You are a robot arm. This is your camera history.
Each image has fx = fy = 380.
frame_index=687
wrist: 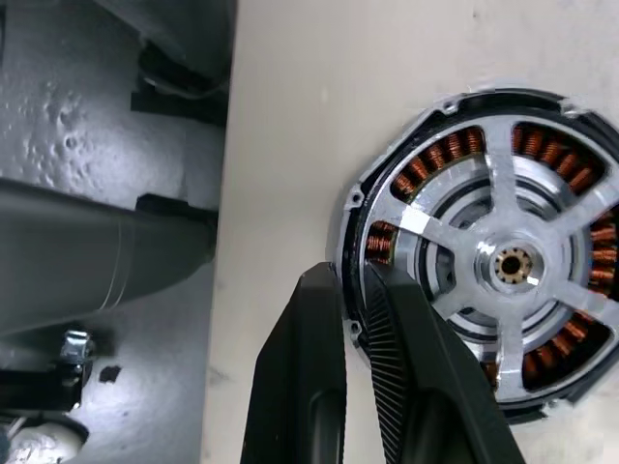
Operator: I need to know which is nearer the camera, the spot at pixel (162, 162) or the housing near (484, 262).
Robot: housing near (484, 262)
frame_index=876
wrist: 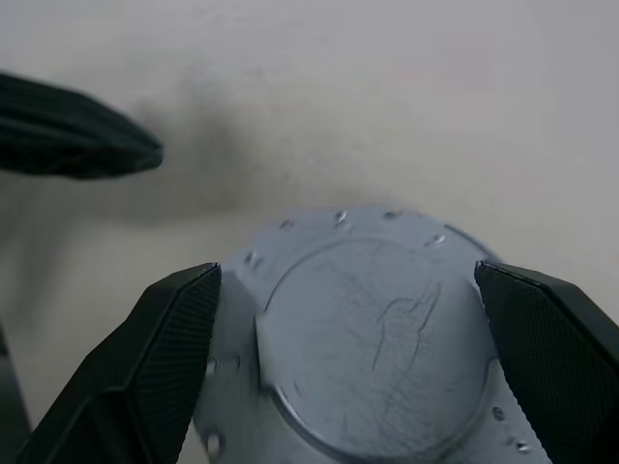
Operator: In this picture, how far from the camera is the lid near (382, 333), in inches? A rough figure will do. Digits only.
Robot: 3
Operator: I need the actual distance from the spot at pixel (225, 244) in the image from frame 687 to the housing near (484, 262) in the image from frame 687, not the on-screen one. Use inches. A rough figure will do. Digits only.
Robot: 3
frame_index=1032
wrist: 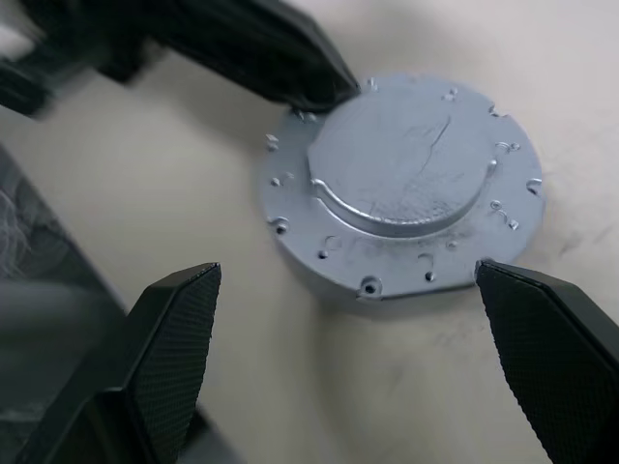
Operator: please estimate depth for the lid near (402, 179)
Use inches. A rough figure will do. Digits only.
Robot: 5
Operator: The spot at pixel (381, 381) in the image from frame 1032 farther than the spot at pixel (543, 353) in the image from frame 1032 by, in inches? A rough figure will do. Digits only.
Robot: 2
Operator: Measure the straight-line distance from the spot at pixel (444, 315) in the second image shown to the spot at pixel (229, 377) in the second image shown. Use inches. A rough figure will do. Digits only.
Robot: 2
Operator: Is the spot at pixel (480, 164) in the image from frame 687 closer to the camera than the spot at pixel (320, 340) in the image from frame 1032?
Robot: Yes
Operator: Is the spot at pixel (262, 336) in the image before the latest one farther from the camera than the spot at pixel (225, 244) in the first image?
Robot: No
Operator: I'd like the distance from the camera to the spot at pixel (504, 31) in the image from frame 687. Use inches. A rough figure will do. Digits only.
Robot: 5
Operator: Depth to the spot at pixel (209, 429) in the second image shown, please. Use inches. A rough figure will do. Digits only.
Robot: 3
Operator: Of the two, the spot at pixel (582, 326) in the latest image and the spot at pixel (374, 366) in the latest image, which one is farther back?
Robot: spot at pixel (374, 366) in the latest image
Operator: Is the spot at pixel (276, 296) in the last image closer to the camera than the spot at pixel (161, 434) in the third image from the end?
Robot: Yes
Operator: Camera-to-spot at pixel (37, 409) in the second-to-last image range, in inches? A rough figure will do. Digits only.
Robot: 5
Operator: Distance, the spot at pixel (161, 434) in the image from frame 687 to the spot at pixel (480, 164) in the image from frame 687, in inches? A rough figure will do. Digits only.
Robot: 34
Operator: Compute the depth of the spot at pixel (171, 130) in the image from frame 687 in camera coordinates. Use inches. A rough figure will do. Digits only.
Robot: 30
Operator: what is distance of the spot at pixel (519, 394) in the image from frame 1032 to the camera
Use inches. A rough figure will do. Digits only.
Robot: 3
